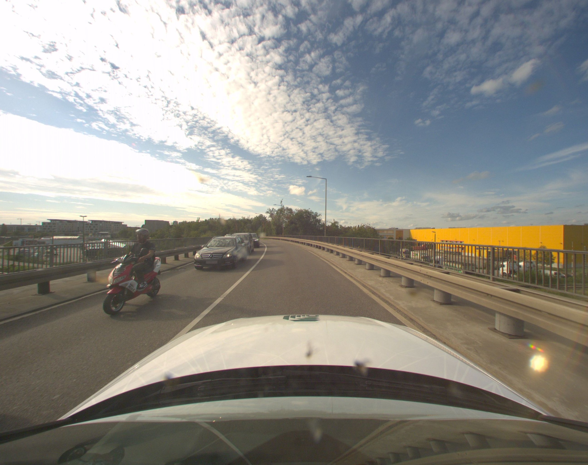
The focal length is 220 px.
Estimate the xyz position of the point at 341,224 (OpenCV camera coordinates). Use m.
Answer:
(15.16, -2.22, 76.63)

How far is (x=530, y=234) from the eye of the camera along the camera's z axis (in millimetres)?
79244

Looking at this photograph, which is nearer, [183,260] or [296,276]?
[296,276]

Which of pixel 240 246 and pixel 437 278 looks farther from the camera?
pixel 240 246

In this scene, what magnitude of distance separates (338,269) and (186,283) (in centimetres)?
552

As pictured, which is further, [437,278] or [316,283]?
[316,283]

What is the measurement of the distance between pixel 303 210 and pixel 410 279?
64.5 metres

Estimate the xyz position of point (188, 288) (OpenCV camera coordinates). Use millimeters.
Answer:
(-3171, 1638, 6383)

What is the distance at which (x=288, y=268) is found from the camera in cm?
936

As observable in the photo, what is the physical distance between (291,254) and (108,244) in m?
10.0

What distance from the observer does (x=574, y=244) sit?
6888 cm

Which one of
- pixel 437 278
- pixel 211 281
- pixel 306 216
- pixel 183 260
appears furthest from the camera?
pixel 306 216

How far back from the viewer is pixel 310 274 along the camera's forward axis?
26.5ft

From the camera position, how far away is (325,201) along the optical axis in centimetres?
2862

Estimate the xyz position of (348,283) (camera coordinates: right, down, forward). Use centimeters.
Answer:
(150, 151, 651)

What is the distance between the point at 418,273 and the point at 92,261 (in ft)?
31.0

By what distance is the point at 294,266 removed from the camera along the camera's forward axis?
1000cm

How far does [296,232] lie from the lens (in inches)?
2214

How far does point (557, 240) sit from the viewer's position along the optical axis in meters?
70.8

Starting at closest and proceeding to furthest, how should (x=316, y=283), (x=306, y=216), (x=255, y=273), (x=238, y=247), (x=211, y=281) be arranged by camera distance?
(x=316, y=283) < (x=211, y=281) < (x=255, y=273) < (x=238, y=247) < (x=306, y=216)

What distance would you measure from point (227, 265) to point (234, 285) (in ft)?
10.7

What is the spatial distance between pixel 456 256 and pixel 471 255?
0.57m

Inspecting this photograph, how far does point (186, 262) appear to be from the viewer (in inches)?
469
